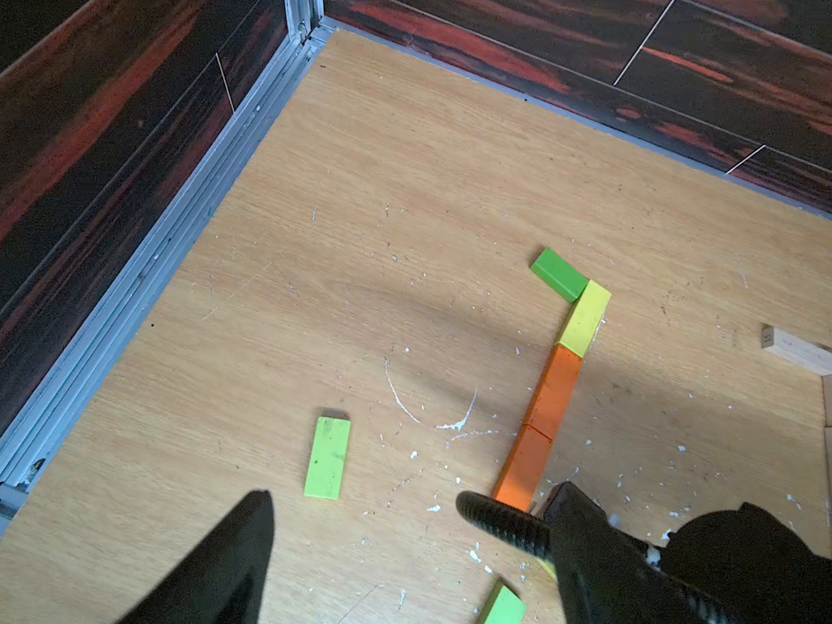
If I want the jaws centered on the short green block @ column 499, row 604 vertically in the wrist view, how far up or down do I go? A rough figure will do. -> 10 in down in the wrist view.
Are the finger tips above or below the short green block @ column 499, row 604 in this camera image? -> The finger tips appear above the short green block @ column 499, row 604 in the camera image.
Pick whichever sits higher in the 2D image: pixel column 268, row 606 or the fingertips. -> In the 2D image, the fingertips appear higher than pixel column 268, row 606.
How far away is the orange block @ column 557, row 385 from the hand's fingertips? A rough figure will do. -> The orange block @ column 557, row 385 is 13 in away.
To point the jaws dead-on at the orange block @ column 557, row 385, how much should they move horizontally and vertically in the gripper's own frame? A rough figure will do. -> Go 6 in right and 6 in down.
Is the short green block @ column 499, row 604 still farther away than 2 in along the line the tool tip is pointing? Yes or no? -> Yes.
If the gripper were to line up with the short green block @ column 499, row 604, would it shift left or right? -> Right, no doubt.
